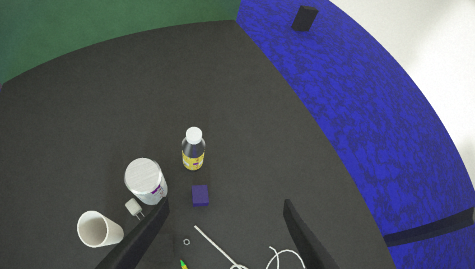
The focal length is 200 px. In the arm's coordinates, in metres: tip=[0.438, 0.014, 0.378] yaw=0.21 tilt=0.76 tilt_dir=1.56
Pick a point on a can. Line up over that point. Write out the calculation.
Can: pixel (145, 180)
Going straight down, the gripper lands at: (205, 229)
Gap right in the picture ≈ -0.119 m
Gap up in the picture ≈ 0.068 m
Picture right, in the arm's axes = (cos(yaw), sin(yaw)) = (cos(0.21), sin(0.21)) = (0.978, 0.208)
Picture up, in the arm's axes = (-sin(yaw), cos(yaw)) = (-0.208, 0.978)
Move = gap right × picture right + gap up × picture up = -0.119 × (0.978, 0.208) + 0.068 × (-0.208, 0.978) = (-0.131, 0.042) m
New position = tip + move = (0.438, 0.014) + (-0.131, 0.042) = (0.307, 0.056) m
Length of the move = √((-0.131)² + 0.042²) = 0.138 m
Lined up to begin with (within 0.02 m)? 0.138 ≥ 0.02, so no
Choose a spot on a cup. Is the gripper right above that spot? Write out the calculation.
Cup: pixel (97, 230)
Going straight down, the gripper lands at: (205, 229)
Gap right in the picture ≈ -0.229 m
Gap up in the picture ≈ -0.039 m
Picture right, in the arm's axes = (cos(yaw), sin(yaw)) = (cos(0.21), sin(0.21)) = (0.978, 0.208)
Picture up, in the arm's axes = (-sin(yaw), cos(yaw)) = (-0.208, 0.978)
Move = gap right × picture right + gap up × picture up = -0.229 × (0.978, 0.208) + (-0.039) × (-0.208, 0.978) = (-0.216, -0.086) m
New position = tip + move = (0.438, 0.014) + (-0.216, -0.086) = (0.222, -0.072) m
Length of the move = √((-0.216)² + (-0.086)²) = 0.232 m
Lined up (within 0.02 m)? 0.232 ≥ 0.02, so no
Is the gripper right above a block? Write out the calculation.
Block: pixel (200, 195)
Going straight down, the gripper lands at: (205, 229)
Gap right in the picture ≈ -0.016 m
Gap up in the picture ≈ 0.068 m
Picture right, in the arm's axes = (cos(yaw), sin(yaw)) = (cos(0.21), sin(0.21)) = (0.978, 0.208)
Picture up, in the arm's axes = (-sin(yaw), cos(yaw)) = (-0.208, 0.978)
Move = gap right × picture right + gap up × picture up = -0.016 × (0.978, 0.208) + 0.068 × (-0.208, 0.978) = (-0.030, 0.063) m
New position = tip + move = (0.438, 0.014) + (-0.030, 0.063) = (0.408, 0.077) m
Length of the move = √((-0.030)² + 0.063²) = 0.070 m
Lined up (within 0.02 m)? 0.070 ≥ 0.02, so no
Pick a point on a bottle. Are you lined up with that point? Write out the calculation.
Bottle: pixel (193, 149)
Going straight down, the gripper lands at: (205, 229)
Gap right in the picture ≈ -0.038 m
Gap up in the picture ≈ 0.139 m
Picture right, in the arm's axes = (cos(yaw), sin(yaw)) = (cos(0.21), sin(0.21)) = (0.978, 0.208)
Picture up, in the arm's axes = (-sin(yaw), cos(yaw)) = (-0.208, 0.978)
Move = gap right × picture right + gap up × picture up = -0.038 × (0.978, 0.208) + 0.139 × (-0.208, 0.978) = (-0.066, 0.128) m
New position = tip + move = (0.438, 0.014) + (-0.066, 0.128) = (0.372, 0.142) m
Length of the move = √((-0.066)² + 0.128²) = 0.144 m
Lined up (within 0.02 m)? 0.144 ≥ 0.02, so no
